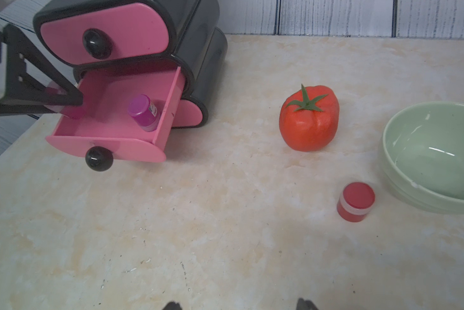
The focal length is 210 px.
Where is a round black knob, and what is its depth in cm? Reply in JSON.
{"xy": [99, 156], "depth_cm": 26.6}
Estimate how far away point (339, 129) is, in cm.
30.9
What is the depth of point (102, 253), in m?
0.29
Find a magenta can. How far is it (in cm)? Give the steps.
Location: (143, 112)
Opposite edges: (135, 121), (154, 105)
Size in pixels = sqrt((154 - 135)**2 + (121 - 105)**2) = 25 px
Actual size ~ 3.1 cm
Depth = focal length * actual size / size in pixels = 210 * 3.1 / 25 = 26.0 cm
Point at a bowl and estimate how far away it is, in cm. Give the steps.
Location: (457, 161)
Opposite edges: (457, 103), (457, 213)
Size in pixels = 213 - 103 = 110 px
Actual size ~ 10.9 cm
Depth = focal length * actual size / size in pixels = 210 * 10.9 / 110 = 20.8 cm
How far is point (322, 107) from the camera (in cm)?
25.3
